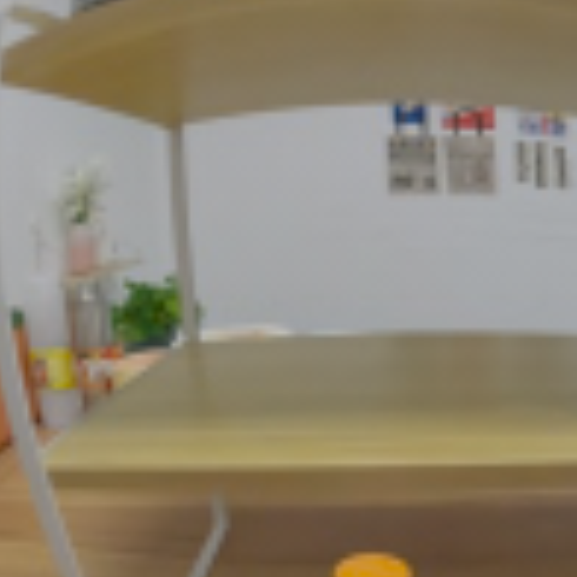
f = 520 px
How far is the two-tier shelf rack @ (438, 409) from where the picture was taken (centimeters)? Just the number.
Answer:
20.0
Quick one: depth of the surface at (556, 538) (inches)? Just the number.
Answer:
12.6
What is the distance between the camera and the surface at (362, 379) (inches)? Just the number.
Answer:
9.8
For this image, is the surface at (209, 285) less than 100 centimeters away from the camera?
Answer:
No
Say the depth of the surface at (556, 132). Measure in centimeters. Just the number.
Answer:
177.6
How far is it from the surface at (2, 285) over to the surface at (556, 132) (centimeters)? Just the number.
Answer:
206.0
